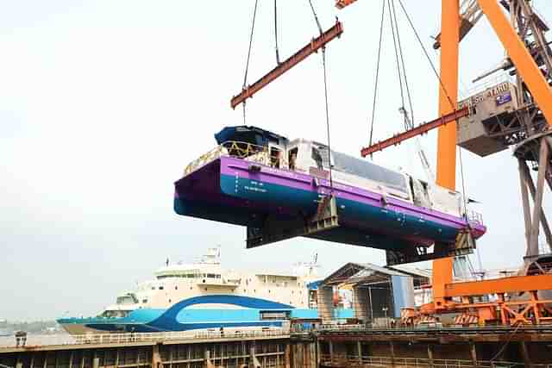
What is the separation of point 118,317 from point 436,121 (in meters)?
26.0

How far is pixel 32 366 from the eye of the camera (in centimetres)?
1627

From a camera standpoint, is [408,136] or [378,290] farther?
[378,290]

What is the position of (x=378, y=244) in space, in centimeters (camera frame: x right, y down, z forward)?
(551, 326, 2136)

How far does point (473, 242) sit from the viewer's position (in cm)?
2181

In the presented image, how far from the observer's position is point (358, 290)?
3859cm

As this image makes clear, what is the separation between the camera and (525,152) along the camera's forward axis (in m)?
26.9

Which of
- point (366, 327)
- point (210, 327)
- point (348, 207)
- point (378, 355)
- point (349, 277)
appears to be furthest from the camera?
point (349, 277)

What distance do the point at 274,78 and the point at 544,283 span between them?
15969 mm

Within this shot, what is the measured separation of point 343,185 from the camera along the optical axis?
53.9 feet

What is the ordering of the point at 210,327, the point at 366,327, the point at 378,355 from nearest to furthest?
the point at 378,355 → the point at 366,327 → the point at 210,327

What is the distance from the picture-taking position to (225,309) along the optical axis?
1289 inches

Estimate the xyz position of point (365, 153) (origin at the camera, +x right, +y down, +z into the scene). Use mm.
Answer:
(6526, -2207, 28953)

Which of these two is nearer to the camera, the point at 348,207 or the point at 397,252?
the point at 348,207

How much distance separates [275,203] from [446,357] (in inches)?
428

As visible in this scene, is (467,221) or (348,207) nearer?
(348,207)

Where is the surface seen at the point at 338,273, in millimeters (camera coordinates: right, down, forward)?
(5886, 8444, 37281)

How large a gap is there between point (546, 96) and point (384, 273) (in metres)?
18.9

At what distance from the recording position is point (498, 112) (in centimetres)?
2780

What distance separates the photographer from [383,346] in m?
20.3

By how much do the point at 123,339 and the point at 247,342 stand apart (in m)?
6.79

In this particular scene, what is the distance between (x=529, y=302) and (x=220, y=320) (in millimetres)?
21943

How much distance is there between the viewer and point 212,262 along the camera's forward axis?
34844mm
